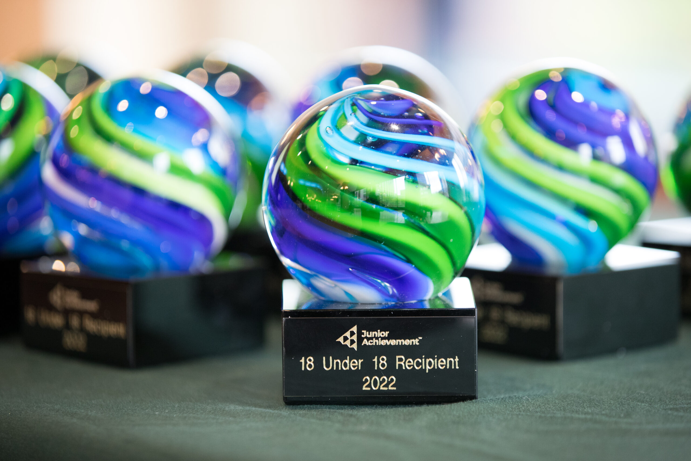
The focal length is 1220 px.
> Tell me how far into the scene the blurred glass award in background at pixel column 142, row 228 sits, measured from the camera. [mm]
Roughly 519 millimeters from the viewpoint.
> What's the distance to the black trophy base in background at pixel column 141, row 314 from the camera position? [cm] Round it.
The black trophy base in background at pixel column 141, row 314 sits about 52 centimeters away.
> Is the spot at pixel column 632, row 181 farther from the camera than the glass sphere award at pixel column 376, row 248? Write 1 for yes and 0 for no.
1
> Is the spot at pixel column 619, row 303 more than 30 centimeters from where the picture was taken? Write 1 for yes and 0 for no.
1
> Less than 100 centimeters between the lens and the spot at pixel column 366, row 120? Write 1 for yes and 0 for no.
1
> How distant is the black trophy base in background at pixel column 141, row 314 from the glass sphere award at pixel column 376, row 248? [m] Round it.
I get 0.13 meters.
